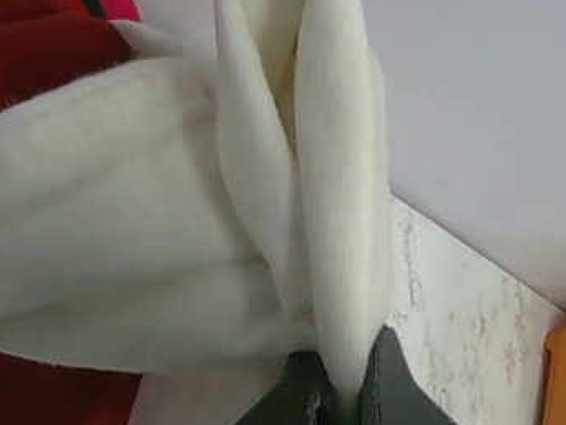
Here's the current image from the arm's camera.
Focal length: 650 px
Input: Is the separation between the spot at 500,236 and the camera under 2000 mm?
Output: yes
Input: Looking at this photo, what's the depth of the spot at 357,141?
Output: about 119 mm
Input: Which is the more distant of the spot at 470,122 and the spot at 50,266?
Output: the spot at 470,122
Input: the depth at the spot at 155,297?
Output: about 143 mm
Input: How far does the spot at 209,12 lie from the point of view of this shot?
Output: about 470 mm
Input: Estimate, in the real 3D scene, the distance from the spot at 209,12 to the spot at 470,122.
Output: about 218 mm
